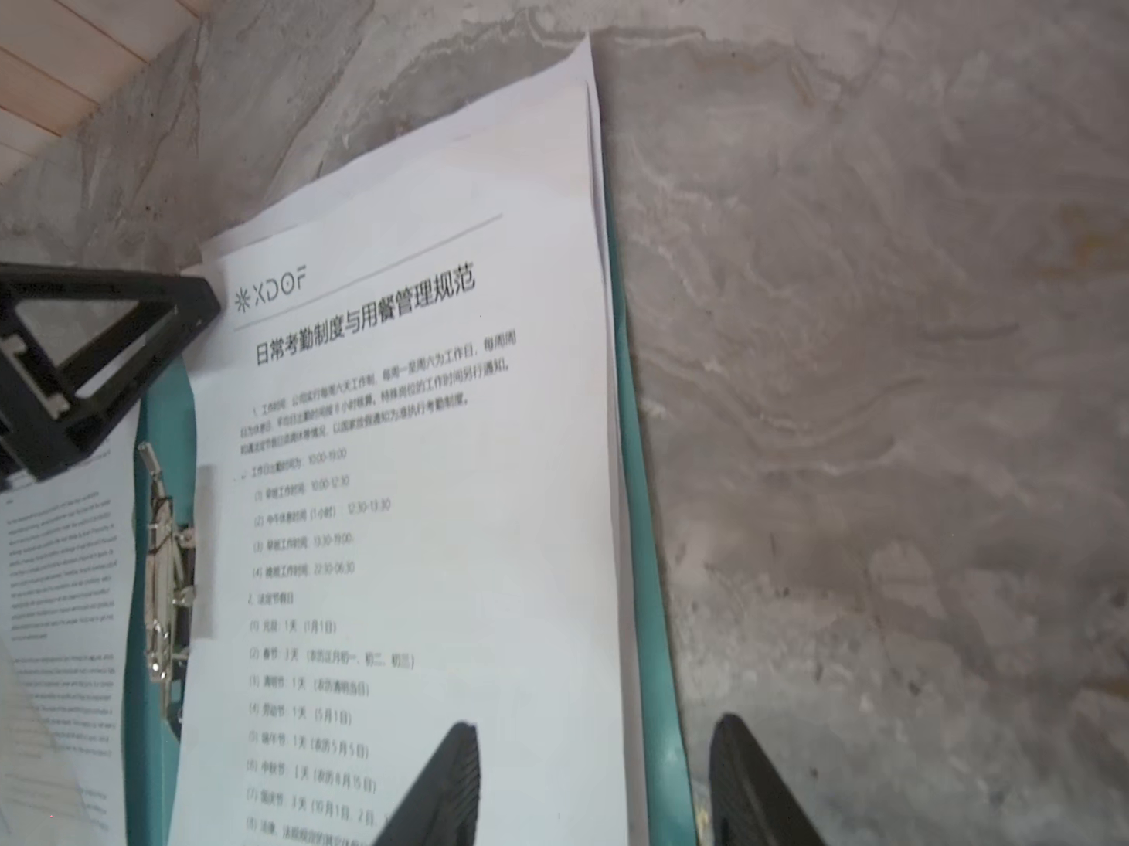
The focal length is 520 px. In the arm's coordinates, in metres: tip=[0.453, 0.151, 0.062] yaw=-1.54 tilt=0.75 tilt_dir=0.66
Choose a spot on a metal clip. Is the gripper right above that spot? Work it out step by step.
Metal clip: pixel (173, 542)
Spot straight below the gripper: (662, 682)
Error right in the image ≈ -0.227 m
Error up in the image ≈ 0.031 m
Image right, in the arm's axes = (cos(yaw), sin(yaw)) = (cos(-1.54), sin(-1.54)) = (0.031, -1.000)
Image up, in the arm's axes = (-sin(yaw), cos(yaw)) = (1.000, 0.031)
Move = error right × image right + error up × image up = -0.227 × (0.031, -1.000) + 0.031 × (1.000, 0.031) = (0.024, 0.228) m
Target = tip + move = (0.453, 0.151) + (0.024, 0.228) = (0.477, 0.379) m
Length of the move = √(0.024² + 0.228²) = 0.229 m
Lined up (within 0.02 m)? 0.229 ≥ 0.02, so no
